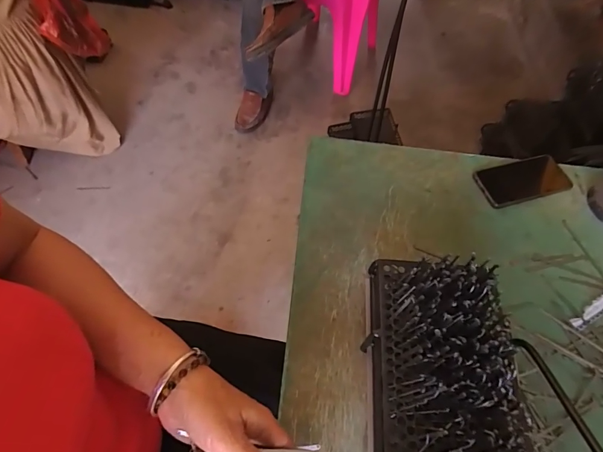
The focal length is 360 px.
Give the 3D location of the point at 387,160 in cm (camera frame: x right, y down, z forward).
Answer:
(15.1, -11.5, 62.7)

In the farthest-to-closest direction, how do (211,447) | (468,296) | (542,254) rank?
(542,254) → (468,296) → (211,447)

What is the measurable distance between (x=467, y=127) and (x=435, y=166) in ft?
4.279

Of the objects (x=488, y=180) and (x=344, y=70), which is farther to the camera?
(x=344, y=70)

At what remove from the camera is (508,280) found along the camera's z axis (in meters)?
0.523

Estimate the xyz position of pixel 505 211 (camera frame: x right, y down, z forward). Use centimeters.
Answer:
(33.6, -2.4, 58.4)

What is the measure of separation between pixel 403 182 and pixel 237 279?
69.1cm

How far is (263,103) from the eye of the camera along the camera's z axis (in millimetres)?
1448

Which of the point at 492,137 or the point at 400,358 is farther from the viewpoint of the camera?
the point at 492,137

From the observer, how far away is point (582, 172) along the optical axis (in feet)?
2.106

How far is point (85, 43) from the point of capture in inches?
46.17

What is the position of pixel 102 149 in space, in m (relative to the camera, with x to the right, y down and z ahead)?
(-0.754, -0.291, 1.400)

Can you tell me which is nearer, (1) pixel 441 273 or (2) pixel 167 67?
(1) pixel 441 273

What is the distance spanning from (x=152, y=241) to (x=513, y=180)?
3.430 feet

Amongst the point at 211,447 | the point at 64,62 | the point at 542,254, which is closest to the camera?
the point at 211,447

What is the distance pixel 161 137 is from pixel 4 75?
57.1 centimetres

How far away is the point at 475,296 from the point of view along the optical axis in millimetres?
369

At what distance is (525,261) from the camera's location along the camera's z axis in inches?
21.32

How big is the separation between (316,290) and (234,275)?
0.698 meters

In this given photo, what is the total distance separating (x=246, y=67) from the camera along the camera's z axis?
4.452 feet

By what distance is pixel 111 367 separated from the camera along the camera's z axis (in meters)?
0.316

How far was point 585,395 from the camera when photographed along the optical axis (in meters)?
0.447

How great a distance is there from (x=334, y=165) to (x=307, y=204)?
0.098 m
